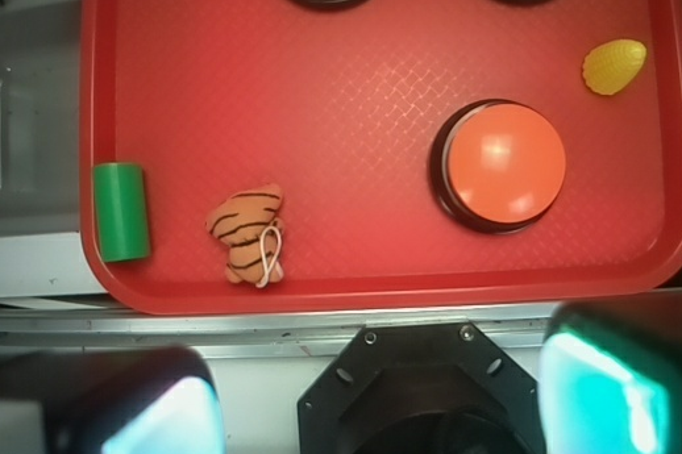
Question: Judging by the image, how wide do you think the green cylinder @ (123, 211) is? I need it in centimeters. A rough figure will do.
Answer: 3 centimeters.

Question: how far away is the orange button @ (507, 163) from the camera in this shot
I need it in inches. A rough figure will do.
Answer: 10 inches.

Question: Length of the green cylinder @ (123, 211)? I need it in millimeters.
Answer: 61 millimeters.

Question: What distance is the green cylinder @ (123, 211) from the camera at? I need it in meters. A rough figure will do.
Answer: 0.26 meters.

